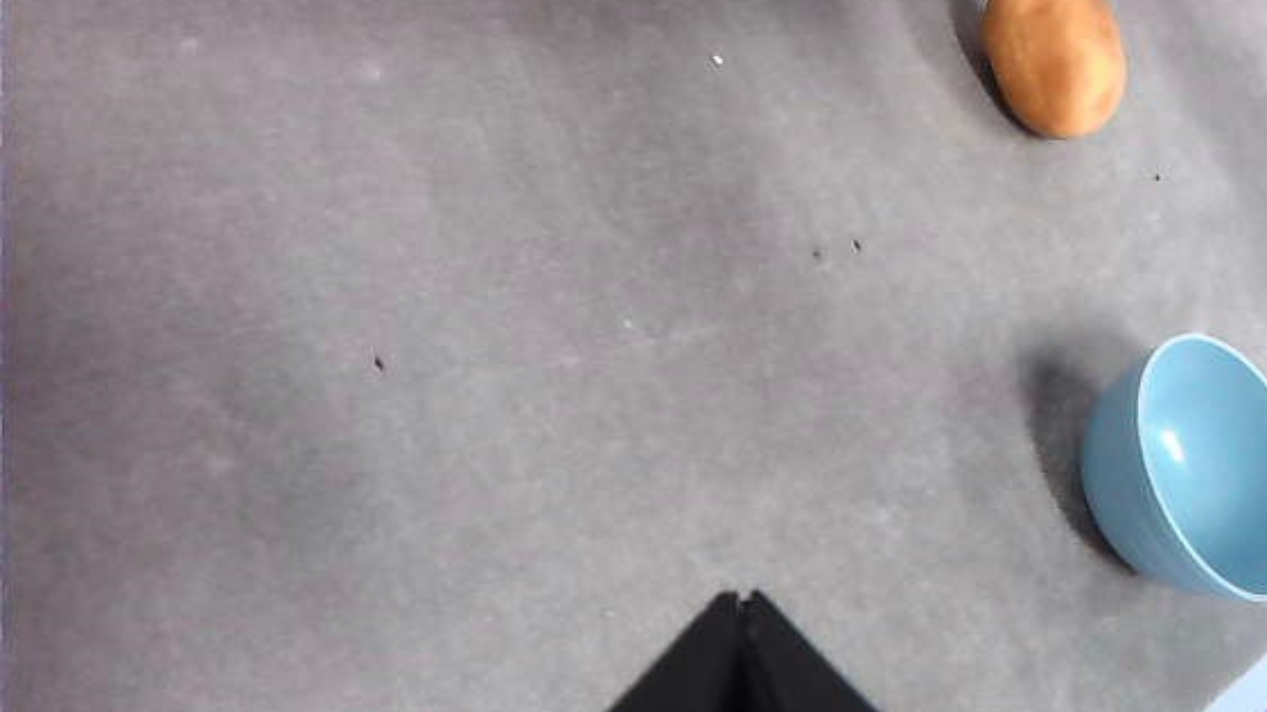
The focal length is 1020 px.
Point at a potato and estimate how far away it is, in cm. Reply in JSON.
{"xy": [1051, 32], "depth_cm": 50.6}
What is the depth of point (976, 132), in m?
0.52
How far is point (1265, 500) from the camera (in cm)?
48.5
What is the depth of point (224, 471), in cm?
28.7
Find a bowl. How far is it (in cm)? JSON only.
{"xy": [1202, 496], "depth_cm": 50.1}
